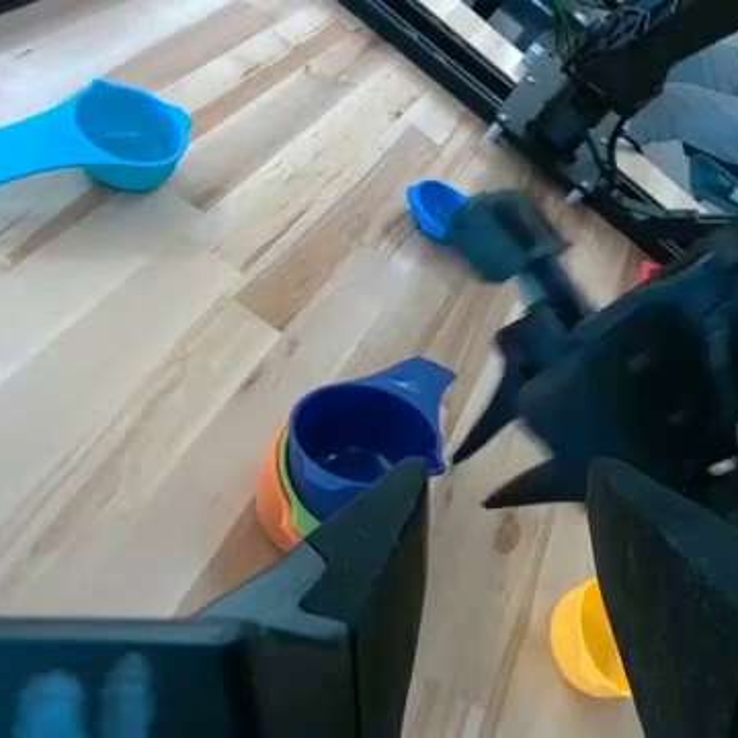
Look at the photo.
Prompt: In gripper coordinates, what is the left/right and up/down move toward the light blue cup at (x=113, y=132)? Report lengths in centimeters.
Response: Left by 23.0 cm; up by 5.7 cm.

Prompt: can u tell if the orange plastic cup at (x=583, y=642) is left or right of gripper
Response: Right.

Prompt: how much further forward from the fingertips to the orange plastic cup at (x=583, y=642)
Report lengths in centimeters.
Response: 22.2 cm.

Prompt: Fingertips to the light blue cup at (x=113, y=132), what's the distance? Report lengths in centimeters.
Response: 42.3 cm.

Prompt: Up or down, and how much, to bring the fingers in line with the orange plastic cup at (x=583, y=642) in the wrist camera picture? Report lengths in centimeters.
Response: Down by 23.1 cm.

